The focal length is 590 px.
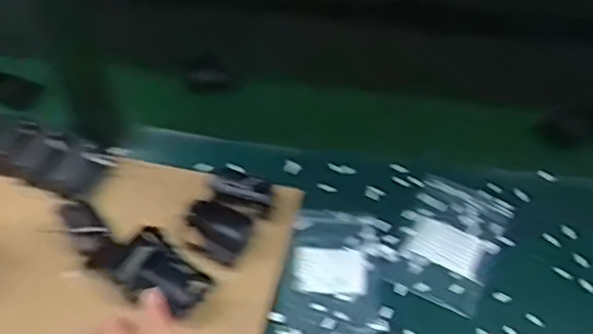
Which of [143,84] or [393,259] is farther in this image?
[143,84]

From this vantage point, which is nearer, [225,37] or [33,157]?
[33,157]

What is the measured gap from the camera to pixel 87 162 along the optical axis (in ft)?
2.169

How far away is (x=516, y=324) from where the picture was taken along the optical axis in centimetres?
58.1

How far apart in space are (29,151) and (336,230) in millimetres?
358

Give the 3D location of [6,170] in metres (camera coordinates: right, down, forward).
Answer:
(-0.346, 0.004, 0.699)

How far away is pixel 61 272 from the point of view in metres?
0.593

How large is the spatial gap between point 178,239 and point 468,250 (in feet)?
1.028

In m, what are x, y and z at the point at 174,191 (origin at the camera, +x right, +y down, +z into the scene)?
(-0.142, 0.028, 0.683)

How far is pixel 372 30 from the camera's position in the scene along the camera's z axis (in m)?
0.989

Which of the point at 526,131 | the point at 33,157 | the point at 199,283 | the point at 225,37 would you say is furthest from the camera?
the point at 225,37

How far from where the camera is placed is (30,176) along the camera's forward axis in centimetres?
68.8

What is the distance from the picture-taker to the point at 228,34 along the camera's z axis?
1.124 meters

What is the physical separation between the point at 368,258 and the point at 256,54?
63.5cm

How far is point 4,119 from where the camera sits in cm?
71.5

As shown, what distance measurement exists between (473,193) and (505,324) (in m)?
0.159

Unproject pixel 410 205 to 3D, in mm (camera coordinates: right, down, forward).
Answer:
(130, 44, 672)

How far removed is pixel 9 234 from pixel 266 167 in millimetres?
288

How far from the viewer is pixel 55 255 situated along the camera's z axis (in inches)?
23.66

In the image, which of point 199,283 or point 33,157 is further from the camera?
point 33,157

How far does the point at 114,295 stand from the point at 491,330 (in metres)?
0.376

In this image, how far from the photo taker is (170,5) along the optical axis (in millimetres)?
1140

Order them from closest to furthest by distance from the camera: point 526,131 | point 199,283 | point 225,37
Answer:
point 199,283 < point 526,131 < point 225,37
